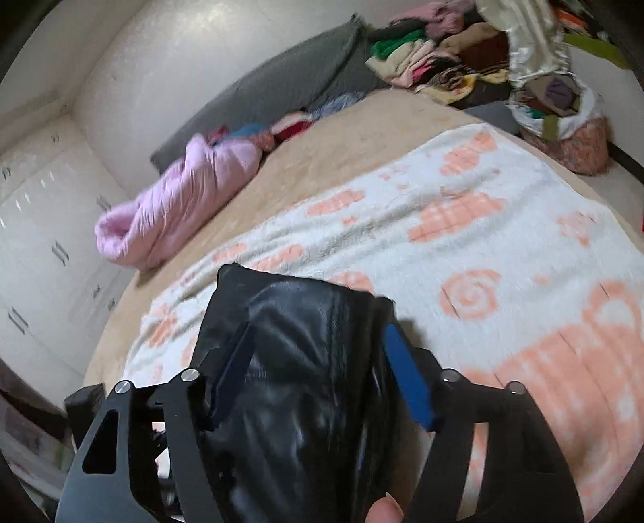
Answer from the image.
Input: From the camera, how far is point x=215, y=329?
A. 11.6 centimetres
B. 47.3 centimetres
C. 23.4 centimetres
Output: C. 23.4 centimetres
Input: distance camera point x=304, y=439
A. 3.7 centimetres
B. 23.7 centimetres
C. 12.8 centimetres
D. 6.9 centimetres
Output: C. 12.8 centimetres
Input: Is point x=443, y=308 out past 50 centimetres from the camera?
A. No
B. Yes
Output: A. No
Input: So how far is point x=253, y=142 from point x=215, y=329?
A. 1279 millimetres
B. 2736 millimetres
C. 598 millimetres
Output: A. 1279 millimetres
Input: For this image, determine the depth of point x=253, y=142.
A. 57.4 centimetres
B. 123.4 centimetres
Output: B. 123.4 centimetres
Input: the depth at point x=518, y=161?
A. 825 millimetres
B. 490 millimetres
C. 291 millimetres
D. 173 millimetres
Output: C. 291 millimetres
